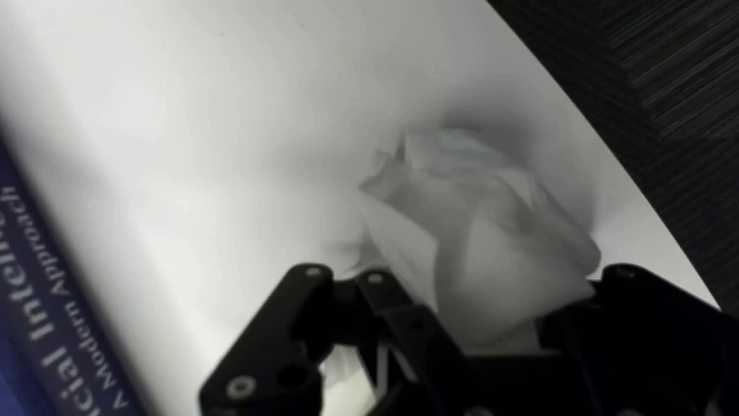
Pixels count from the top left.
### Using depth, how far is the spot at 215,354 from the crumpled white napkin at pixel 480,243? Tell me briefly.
About 11.3 cm apart.

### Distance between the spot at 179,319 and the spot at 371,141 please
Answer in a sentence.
It's about 10.2 cm.

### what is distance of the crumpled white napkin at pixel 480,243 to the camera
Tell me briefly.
Depth: 12.8 cm.

